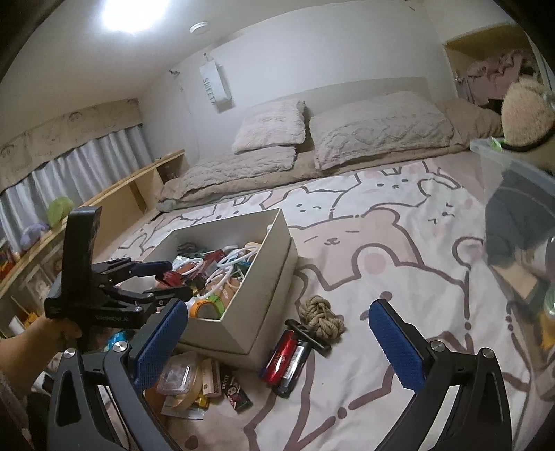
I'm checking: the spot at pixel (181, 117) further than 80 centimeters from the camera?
Yes
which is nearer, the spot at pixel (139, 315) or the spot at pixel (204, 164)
spot at pixel (139, 315)
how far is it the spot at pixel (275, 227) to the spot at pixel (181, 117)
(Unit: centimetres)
142.7
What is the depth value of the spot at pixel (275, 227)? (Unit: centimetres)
36.0
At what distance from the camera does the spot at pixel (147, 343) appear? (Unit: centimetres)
6.9
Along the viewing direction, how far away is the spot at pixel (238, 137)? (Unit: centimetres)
104.5
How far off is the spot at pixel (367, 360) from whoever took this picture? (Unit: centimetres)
21.3
